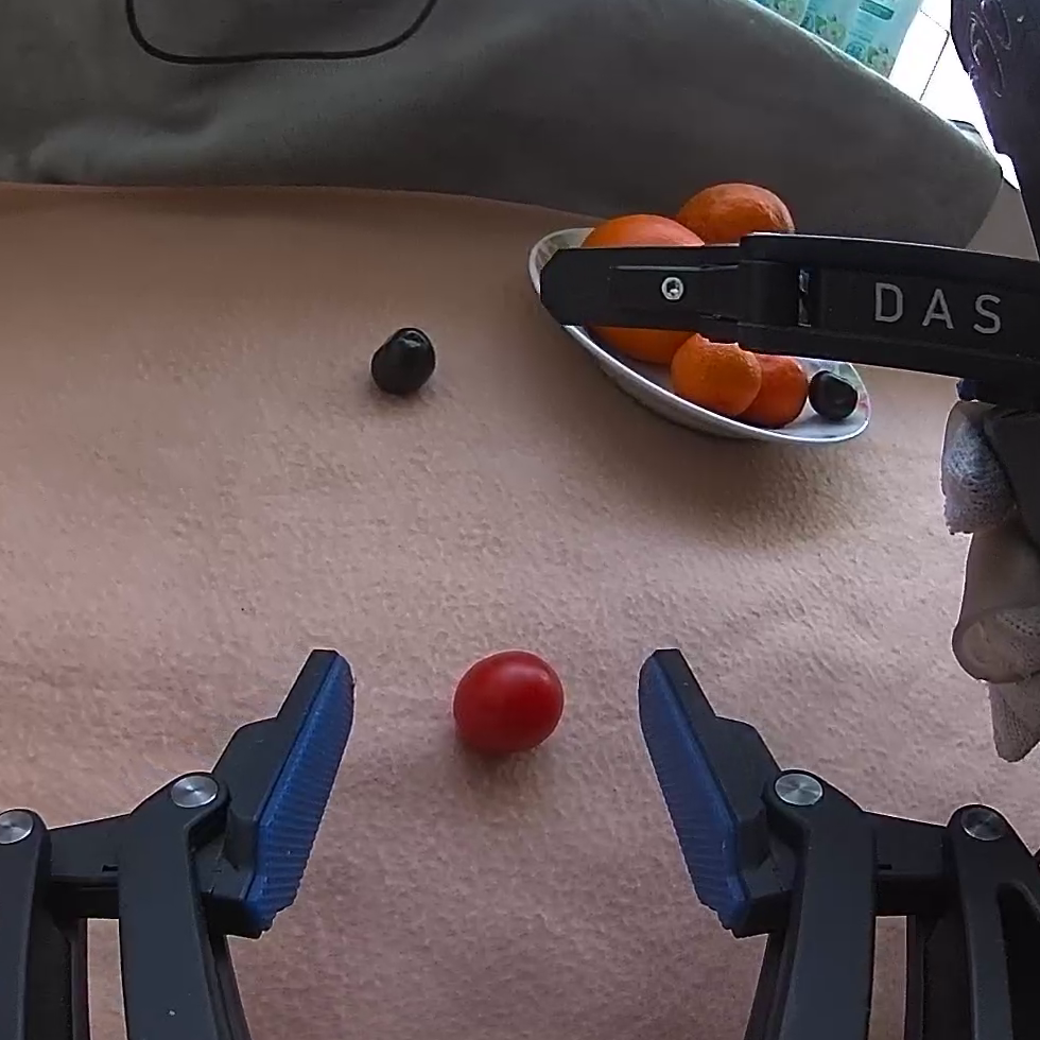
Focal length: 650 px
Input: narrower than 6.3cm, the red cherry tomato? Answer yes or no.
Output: yes
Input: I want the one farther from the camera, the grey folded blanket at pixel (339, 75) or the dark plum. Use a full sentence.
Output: Of the grey folded blanket and the dark plum, the camera is farther from the grey folded blanket.
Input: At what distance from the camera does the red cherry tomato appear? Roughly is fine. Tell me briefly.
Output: The depth of the red cherry tomato is 14cm.
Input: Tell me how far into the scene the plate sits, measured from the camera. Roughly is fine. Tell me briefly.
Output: Measured from the camera, the plate is 23cm away.
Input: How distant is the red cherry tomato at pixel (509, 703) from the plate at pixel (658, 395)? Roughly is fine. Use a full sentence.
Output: The segment joining the plate and the red cherry tomato has a length of 14cm.
